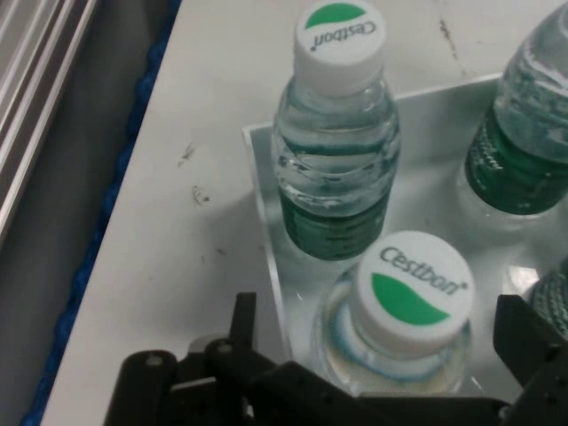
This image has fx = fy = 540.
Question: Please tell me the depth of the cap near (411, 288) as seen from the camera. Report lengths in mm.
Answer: 145 mm.

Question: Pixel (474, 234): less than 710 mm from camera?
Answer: Yep.

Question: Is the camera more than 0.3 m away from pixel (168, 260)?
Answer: Yep.

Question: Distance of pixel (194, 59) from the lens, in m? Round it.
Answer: 0.43 m.

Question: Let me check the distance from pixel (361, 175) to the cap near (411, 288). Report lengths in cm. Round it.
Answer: 10 cm.

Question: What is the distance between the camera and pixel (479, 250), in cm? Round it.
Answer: 34 cm.

